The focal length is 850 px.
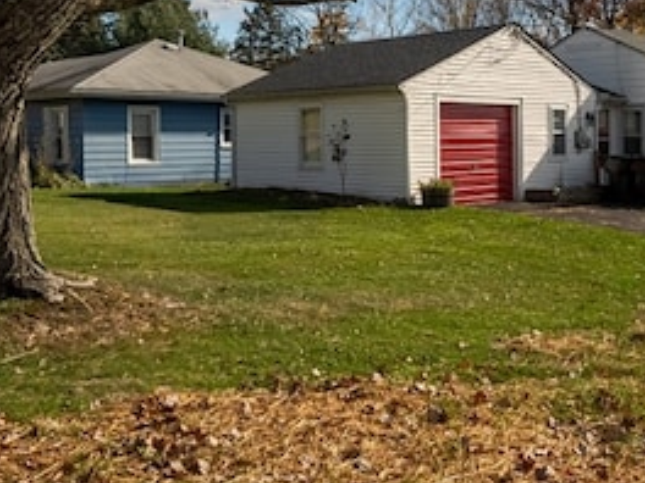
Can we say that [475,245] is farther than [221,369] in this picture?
Yes

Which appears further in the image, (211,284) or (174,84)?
(174,84)

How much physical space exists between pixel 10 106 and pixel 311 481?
3595 millimetres

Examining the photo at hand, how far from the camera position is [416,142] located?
17.6 metres

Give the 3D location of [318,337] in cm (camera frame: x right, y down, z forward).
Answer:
(0, 71, 653)

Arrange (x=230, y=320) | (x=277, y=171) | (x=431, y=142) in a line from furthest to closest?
(x=277, y=171)
(x=431, y=142)
(x=230, y=320)

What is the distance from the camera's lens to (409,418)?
15.9 feet

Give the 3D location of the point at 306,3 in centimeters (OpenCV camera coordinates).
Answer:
(-11, -179, 638)

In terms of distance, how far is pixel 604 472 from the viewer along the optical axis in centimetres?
425

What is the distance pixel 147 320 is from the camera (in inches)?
263

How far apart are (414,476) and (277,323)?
294cm

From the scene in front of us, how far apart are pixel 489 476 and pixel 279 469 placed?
0.99 m

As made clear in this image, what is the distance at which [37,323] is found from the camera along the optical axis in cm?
621

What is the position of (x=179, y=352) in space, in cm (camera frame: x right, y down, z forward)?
(-90, 71, 597)

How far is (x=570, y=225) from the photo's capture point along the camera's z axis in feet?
47.6

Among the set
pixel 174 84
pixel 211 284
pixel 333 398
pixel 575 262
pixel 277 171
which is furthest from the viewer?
pixel 174 84

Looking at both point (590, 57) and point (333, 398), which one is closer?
point (333, 398)

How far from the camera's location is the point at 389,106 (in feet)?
58.2

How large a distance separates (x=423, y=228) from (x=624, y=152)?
9.98 meters

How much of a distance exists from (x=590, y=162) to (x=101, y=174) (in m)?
13.2

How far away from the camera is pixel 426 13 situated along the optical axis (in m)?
41.8

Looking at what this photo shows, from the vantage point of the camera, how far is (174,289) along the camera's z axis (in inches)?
313

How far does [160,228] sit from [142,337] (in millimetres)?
7456
